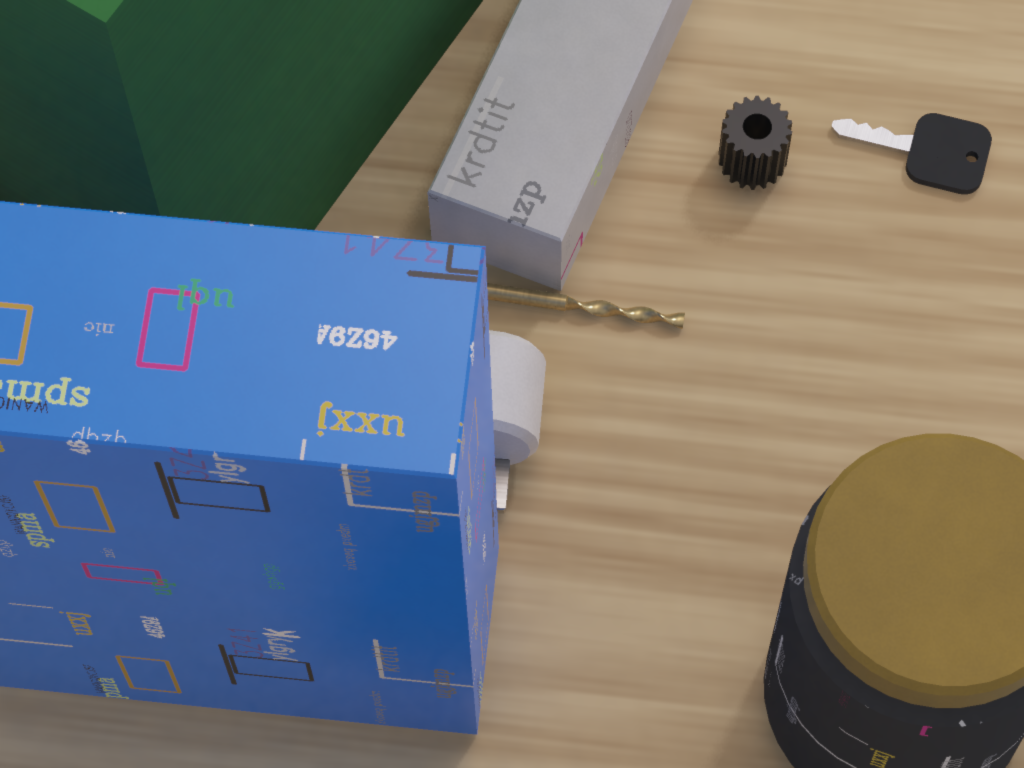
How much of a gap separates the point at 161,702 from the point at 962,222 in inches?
11.61

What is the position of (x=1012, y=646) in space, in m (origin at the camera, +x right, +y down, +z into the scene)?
(0.128, 0.067, 0.724)

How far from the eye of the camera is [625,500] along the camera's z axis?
2.856 feet

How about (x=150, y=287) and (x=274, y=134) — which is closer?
(x=150, y=287)

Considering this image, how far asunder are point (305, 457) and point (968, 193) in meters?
0.335

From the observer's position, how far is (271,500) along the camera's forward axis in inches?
26.46

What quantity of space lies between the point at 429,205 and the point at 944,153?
16.9cm

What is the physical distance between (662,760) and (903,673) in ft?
0.443

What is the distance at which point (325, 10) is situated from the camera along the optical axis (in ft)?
2.670

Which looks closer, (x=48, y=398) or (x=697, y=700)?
(x=48, y=398)

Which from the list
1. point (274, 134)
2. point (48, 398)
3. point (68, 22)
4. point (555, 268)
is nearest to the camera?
point (48, 398)

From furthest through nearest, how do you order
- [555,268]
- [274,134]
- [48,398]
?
[555,268]
[274,134]
[48,398]

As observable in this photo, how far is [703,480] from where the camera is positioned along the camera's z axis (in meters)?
0.873

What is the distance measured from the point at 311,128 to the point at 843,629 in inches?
9.43

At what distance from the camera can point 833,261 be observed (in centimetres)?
90.1

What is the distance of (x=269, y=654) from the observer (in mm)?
789

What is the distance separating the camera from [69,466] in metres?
0.665

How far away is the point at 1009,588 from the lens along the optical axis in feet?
2.395

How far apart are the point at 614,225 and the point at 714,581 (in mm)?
124

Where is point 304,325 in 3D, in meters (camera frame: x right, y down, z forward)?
(-0.048, -0.014, 0.660)

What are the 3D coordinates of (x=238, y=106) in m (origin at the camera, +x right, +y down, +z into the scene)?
(-0.076, -0.078, 0.792)

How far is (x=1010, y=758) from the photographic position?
82.0 centimetres
